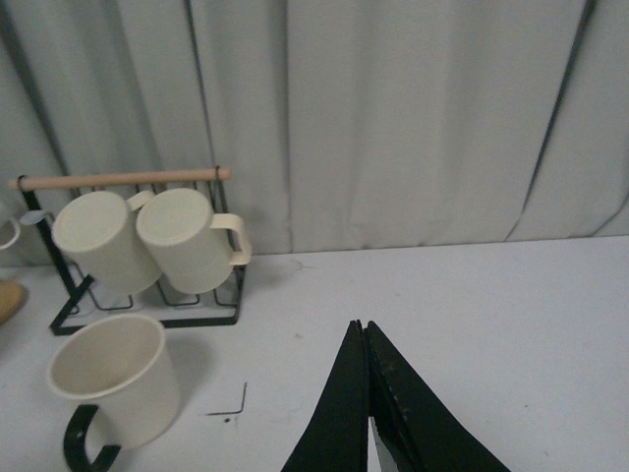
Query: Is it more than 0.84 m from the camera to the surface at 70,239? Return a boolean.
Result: false
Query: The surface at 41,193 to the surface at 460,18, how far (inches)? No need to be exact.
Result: about 20 in
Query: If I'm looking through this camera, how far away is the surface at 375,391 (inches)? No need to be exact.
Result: about 3 in
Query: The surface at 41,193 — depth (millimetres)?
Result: about 461 mm
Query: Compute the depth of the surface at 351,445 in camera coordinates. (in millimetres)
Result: about 61 mm
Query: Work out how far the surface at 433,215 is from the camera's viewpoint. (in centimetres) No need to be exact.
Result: about 58 cm
